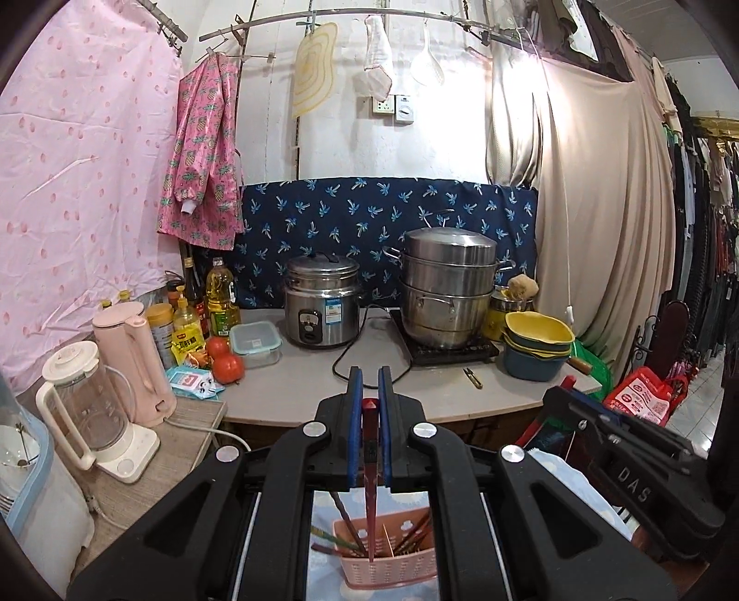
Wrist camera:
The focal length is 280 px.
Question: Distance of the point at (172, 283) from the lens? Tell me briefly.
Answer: 81.5cm.

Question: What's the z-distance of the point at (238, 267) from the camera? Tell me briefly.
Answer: The depth is 106.9cm.

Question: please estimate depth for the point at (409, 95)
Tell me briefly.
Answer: About 95.7cm.

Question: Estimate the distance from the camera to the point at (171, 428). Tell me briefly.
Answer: The point at (171, 428) sits about 44.3cm away.

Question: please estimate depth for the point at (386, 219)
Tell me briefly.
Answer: Estimated at 101.8cm.

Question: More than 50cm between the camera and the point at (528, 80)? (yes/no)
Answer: Yes

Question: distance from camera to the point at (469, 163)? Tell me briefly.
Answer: 108.0cm from the camera.

